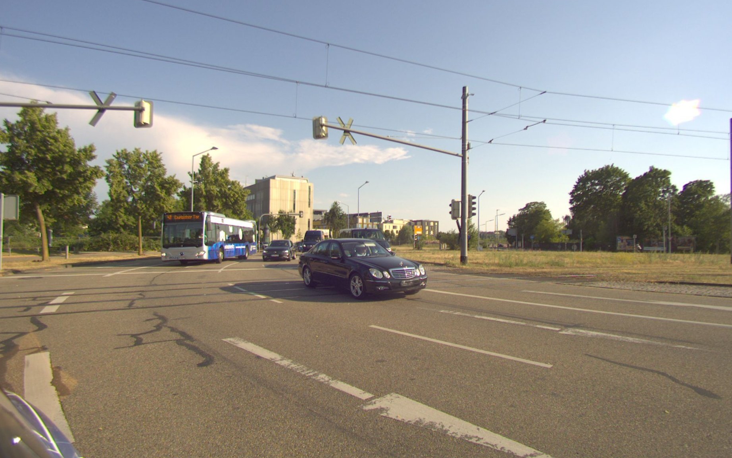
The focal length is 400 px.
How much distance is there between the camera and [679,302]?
926 cm

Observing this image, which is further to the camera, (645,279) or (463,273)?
(463,273)

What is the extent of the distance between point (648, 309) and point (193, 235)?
23.7 metres

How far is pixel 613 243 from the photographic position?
78.9 meters

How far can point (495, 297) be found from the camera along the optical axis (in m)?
9.95

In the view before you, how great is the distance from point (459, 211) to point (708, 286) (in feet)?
32.8

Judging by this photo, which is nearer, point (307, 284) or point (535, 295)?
point (535, 295)

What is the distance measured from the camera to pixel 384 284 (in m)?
9.61

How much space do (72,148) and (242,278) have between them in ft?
52.3

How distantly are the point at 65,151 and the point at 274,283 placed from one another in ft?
56.9

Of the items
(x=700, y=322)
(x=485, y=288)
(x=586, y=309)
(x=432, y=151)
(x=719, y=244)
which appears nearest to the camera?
(x=700, y=322)

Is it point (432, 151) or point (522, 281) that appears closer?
point (522, 281)

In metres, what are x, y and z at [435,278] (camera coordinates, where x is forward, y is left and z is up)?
(15.00, -2.62, -1.81)

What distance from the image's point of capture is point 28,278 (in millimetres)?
15671

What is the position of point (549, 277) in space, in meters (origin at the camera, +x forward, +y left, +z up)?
(14.90, -6.82, -1.77)

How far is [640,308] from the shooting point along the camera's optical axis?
332 inches

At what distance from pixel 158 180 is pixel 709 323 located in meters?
35.7

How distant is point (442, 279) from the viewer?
47.7ft

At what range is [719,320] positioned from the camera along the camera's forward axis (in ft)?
23.7

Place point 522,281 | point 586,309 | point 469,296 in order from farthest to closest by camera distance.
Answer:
point 522,281 → point 469,296 → point 586,309

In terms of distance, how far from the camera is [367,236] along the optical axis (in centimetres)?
2063

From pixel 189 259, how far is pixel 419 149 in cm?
1382

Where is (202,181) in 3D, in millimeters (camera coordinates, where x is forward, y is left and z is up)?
(42853, 17855, 5018)
